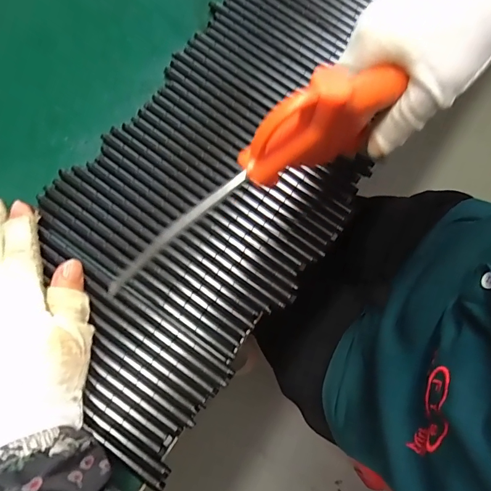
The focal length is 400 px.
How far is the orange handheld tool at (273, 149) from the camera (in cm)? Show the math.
Edge pixels: (113, 295), (364, 69)
Real size across the line of sight ≈ 16.8 cm
Apparent size = √((364 - 113)² + (295 - 69)²) = 338 px
Distance from the camera = focal length · real size / apparent size = 400 · 16.8 / 338 = 19.9 cm
